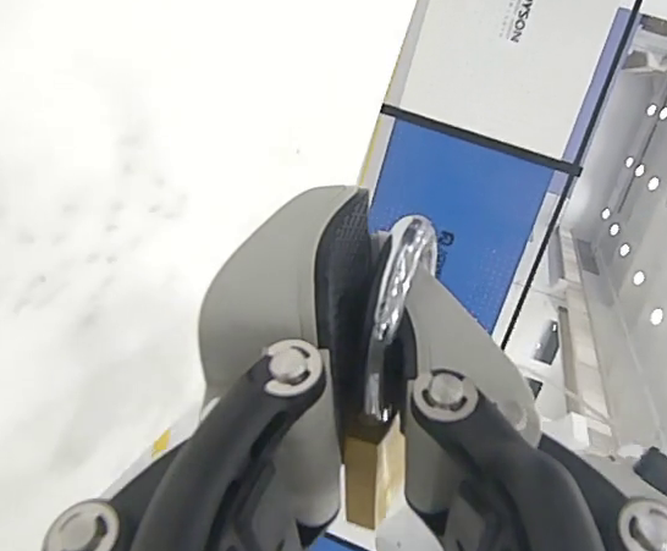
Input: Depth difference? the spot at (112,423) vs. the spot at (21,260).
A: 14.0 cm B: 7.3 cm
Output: A
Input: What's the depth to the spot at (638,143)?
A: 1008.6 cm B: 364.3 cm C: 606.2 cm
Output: A
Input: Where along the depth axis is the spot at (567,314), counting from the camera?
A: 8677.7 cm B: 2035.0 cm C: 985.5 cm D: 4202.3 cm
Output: C
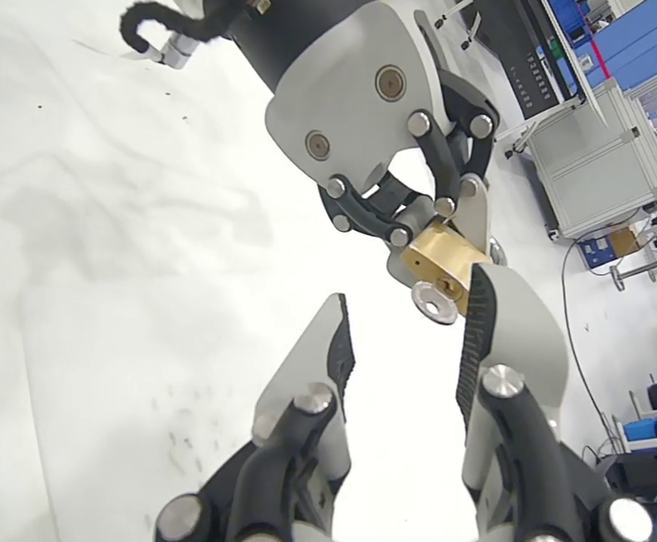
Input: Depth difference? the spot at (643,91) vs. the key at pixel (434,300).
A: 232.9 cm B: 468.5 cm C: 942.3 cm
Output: A
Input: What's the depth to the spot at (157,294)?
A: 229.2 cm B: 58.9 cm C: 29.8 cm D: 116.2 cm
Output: C
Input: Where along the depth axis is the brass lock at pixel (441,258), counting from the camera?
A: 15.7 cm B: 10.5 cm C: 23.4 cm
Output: A
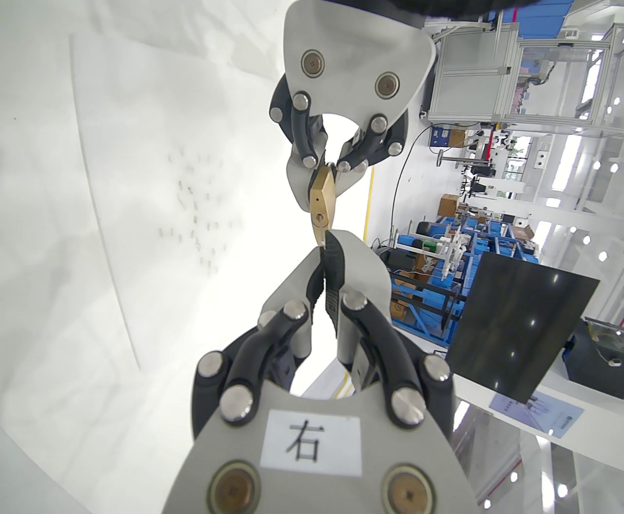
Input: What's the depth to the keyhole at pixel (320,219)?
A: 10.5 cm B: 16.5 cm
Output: B
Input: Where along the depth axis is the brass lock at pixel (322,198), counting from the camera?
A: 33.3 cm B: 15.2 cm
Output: B
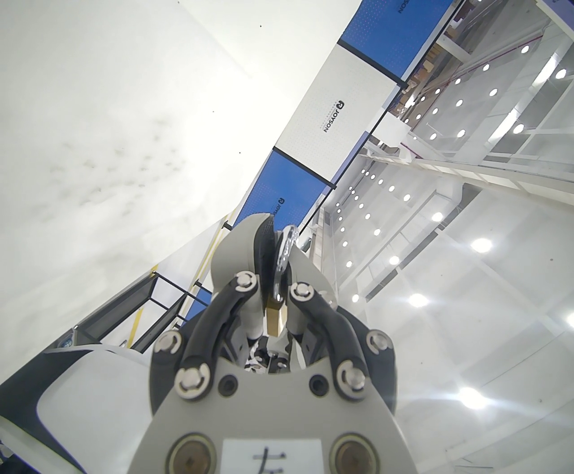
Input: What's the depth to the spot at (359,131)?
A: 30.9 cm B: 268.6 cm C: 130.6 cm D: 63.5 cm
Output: B
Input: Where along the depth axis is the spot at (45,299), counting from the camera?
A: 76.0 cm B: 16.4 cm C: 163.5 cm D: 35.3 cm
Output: B
